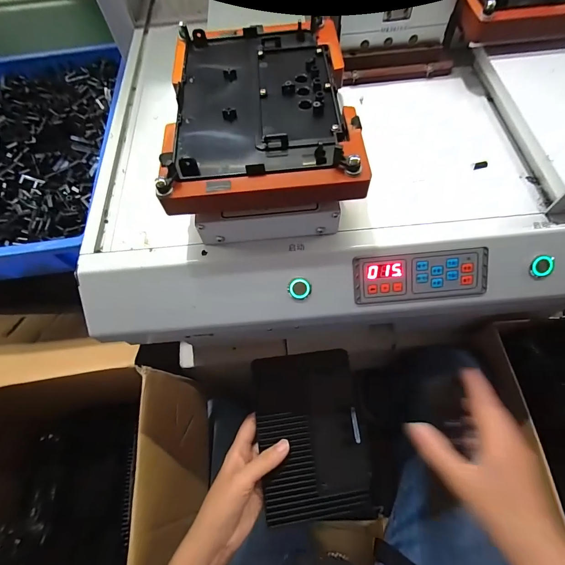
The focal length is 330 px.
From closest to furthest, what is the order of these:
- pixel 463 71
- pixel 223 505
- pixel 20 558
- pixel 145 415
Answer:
1. pixel 223 505
2. pixel 463 71
3. pixel 145 415
4. pixel 20 558

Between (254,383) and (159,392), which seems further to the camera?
(159,392)

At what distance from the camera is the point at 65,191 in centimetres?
47.6

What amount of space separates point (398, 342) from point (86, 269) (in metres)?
0.51

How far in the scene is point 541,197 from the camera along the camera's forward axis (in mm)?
301

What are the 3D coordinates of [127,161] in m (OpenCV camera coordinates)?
(-0.165, -0.129, 0.353)

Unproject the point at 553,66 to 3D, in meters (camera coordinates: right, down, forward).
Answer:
(0.270, -0.215, 0.329)

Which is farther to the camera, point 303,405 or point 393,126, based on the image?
point 303,405

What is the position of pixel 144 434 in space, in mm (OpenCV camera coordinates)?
(-179, 197, 429)

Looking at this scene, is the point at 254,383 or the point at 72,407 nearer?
the point at 254,383

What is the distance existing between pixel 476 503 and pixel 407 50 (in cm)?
46.5

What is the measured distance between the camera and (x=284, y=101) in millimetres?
288

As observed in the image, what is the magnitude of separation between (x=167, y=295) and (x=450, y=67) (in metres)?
0.41

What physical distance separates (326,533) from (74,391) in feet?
1.80

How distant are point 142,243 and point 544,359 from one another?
0.58m

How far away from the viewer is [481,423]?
313 millimetres

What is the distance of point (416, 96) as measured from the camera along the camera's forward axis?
1.233ft

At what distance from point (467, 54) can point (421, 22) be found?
72 mm

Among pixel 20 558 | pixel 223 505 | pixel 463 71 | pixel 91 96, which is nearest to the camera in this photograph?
pixel 223 505

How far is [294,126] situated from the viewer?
0.27 m

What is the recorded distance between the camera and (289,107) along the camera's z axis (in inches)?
11.21

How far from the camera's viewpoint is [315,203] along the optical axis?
0.27m

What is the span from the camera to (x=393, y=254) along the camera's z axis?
0.29m
